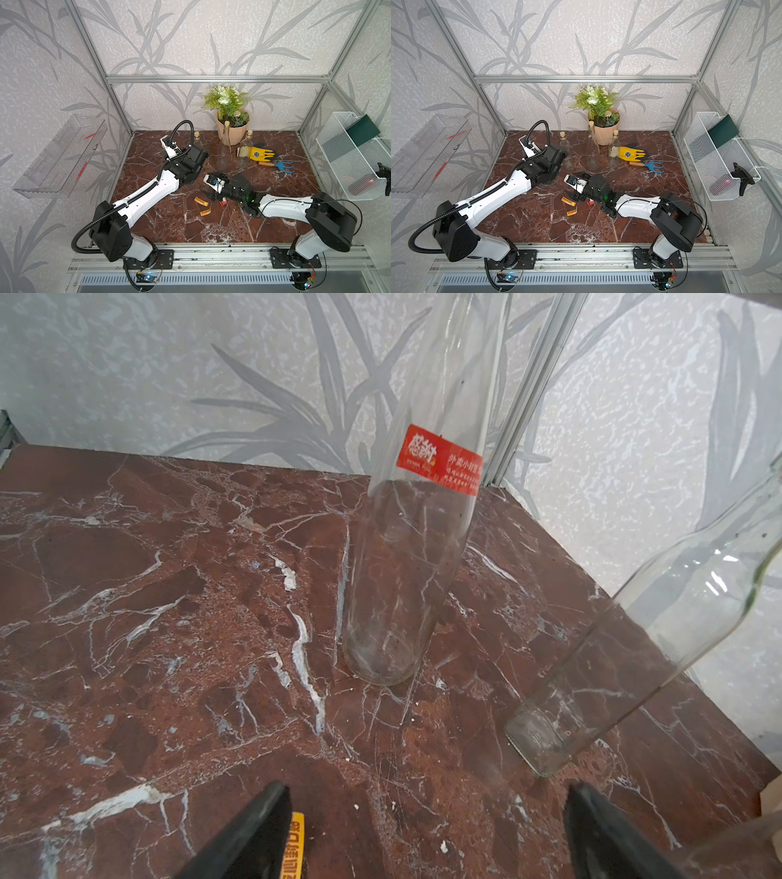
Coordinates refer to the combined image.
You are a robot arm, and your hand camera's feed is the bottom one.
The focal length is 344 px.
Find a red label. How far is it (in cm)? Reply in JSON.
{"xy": [438, 459], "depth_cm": 18.1}
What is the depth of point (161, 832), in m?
0.193
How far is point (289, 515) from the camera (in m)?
0.425
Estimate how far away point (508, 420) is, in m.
0.682
